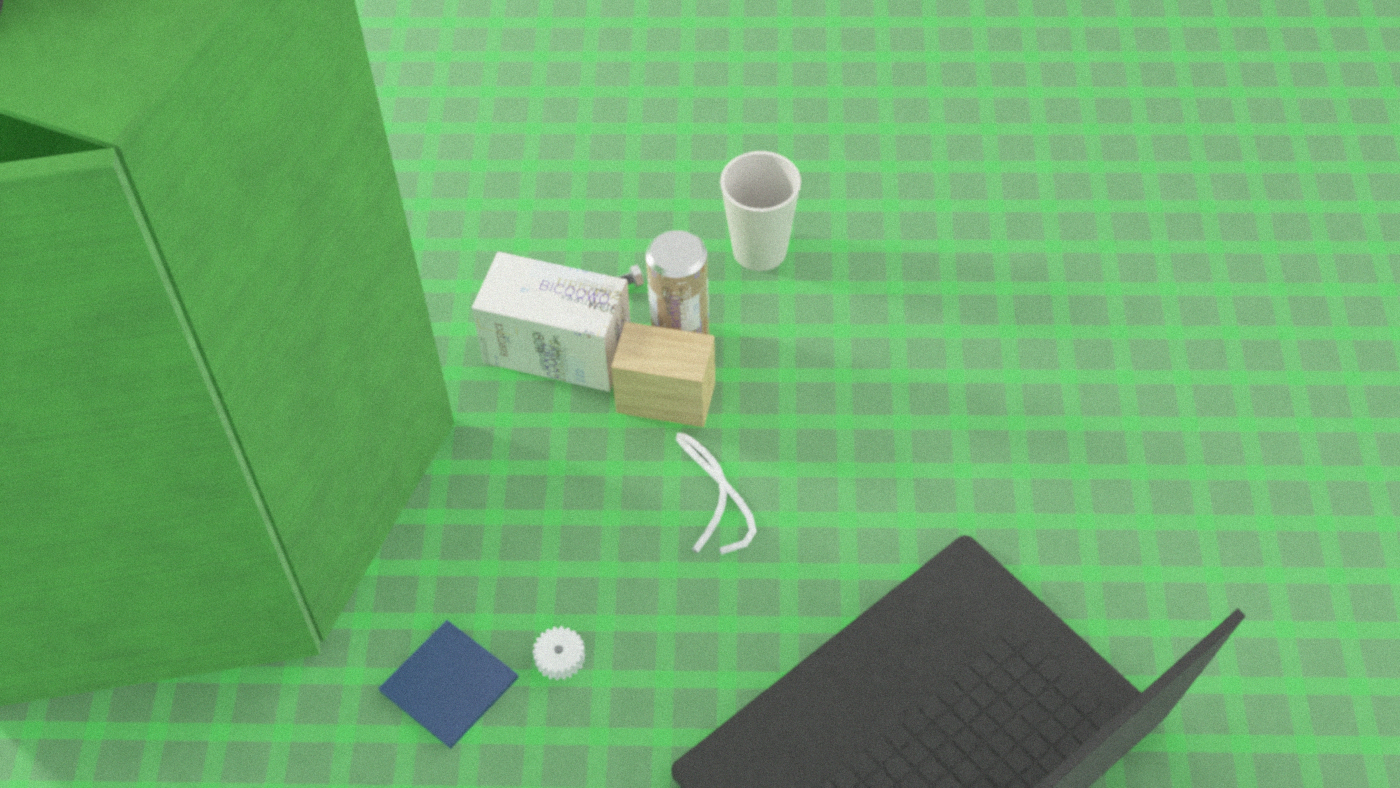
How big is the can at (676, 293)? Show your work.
Physical size ~ 9.0 cm
Opposite edges: (675, 230), (678, 329)
Size in the image = sqrt((678 - 675)**2 + (329 - 230)**2) = 99 px
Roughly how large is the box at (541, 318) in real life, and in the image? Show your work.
Physical size ~ 13.3 cm
Opposite edges: (474, 303), (620, 336)
Size in the image = sqrt((620 - 474)**2 + (336 - 303)**2) = 150 px
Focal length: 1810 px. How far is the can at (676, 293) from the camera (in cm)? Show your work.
Distance = focal length * physical size / size in the image = 1810 * 9.0 / 99 = 164.5 cm
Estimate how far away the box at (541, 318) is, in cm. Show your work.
Distance = focal length * physical size / size in the image = 1810 * 13.3 / 150 = 160.5 cm
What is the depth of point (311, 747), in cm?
145.5
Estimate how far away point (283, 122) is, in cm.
118.0
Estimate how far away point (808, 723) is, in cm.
144.5
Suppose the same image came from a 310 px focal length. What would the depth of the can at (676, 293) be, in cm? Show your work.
Distance = focal length * physical size / size in the image = 310 * 9.0 / 99 = 28.2 cm
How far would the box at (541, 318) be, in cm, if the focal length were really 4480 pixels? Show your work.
Distance = focal length * physical size / size in the image = 4480 * 13.3 / 150 = 397.2 cm
